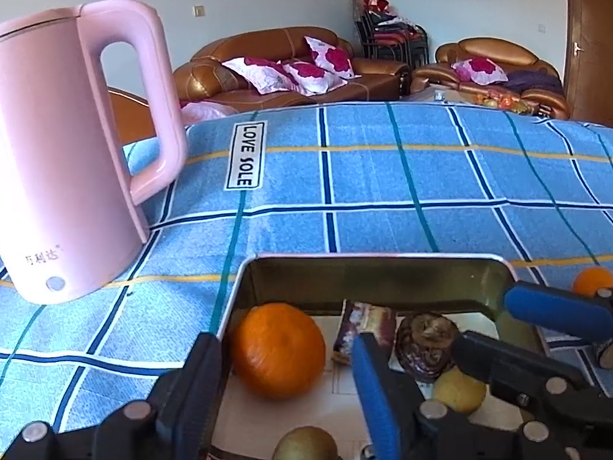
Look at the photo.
To move the view from the pink kettle over to the big orange at (276,346), should the camera pan left or right?
Right
Suppose the big orange at (276,346) gets towed away from the pink kettle. Which side of the big orange at (276,346) is at the back, left or right?
Left
